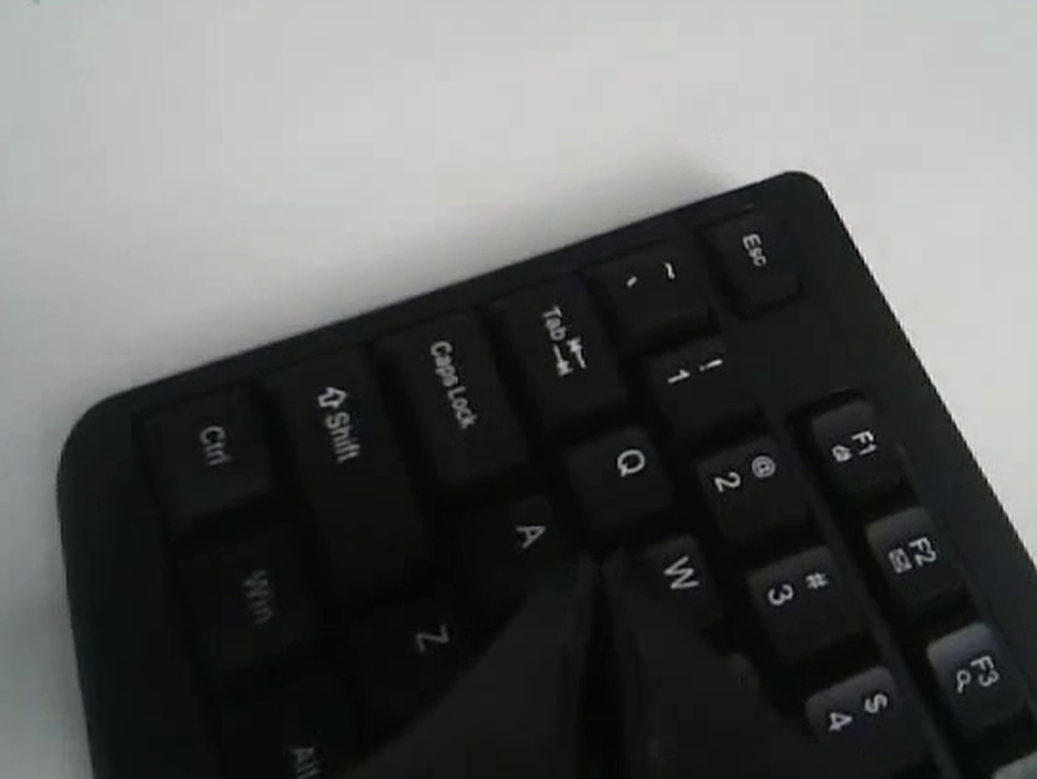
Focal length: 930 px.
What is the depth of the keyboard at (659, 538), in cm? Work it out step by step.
True span ~ 14.9 cm
Opposite edges: (63, 538), (1017, 538)
Apparent span = 1017 - 63 = 954 px
Distance = focal length * true span / apparent span = 930 * 14.9 / 954 = 14.5 cm
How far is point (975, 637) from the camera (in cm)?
14.2
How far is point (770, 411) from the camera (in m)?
0.155
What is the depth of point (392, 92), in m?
0.192
